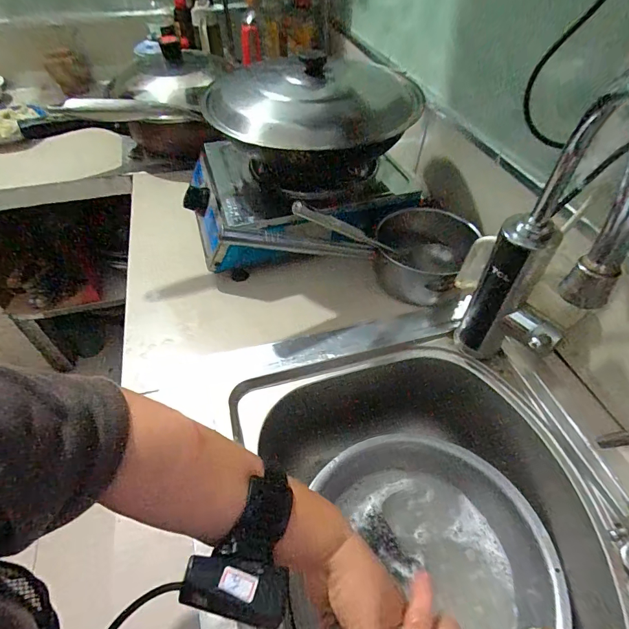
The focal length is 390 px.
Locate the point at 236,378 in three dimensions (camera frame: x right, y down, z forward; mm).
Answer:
(-106, 87, 526)

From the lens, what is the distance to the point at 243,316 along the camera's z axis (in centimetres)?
60.0

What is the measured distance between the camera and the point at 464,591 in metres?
0.506

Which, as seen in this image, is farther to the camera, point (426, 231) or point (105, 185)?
point (105, 185)

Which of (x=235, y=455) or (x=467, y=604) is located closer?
(x=235, y=455)

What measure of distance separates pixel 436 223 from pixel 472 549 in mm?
485

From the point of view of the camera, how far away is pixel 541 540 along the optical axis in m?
0.484

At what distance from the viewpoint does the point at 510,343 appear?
53.2cm

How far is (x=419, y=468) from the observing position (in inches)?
23.07

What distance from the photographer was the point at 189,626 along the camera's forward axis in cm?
34.6

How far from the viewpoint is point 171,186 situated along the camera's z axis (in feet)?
2.928

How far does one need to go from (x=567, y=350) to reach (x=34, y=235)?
116.9cm

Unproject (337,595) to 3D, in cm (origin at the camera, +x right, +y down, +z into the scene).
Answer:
(1.7, 21.0, 28.9)

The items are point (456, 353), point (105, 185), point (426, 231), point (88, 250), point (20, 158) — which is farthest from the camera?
point (20, 158)

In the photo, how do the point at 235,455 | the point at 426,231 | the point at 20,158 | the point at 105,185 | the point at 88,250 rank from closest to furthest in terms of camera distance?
the point at 235,455
the point at 426,231
the point at 105,185
the point at 88,250
the point at 20,158

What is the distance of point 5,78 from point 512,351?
1.507 m

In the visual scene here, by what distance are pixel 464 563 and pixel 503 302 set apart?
14.15 inches

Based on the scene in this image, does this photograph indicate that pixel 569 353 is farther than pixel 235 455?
Yes

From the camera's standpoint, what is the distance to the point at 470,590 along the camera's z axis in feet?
1.660

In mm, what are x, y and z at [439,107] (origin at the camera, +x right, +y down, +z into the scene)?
(228, -380, 709)

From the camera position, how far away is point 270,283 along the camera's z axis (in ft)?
2.071

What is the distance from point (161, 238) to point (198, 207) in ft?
1.332

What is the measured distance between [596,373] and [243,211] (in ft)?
1.785
